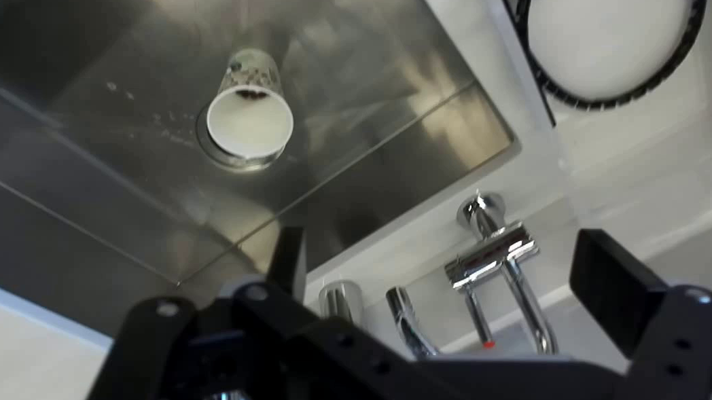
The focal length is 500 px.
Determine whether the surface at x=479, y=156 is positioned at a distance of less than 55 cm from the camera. No.
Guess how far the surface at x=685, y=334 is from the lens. About 9.5 cm from the camera.
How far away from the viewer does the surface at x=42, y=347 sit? Approximately 61.8 cm.
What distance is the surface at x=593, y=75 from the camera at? It's about 48.0 cm away.
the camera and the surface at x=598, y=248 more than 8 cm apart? Yes.
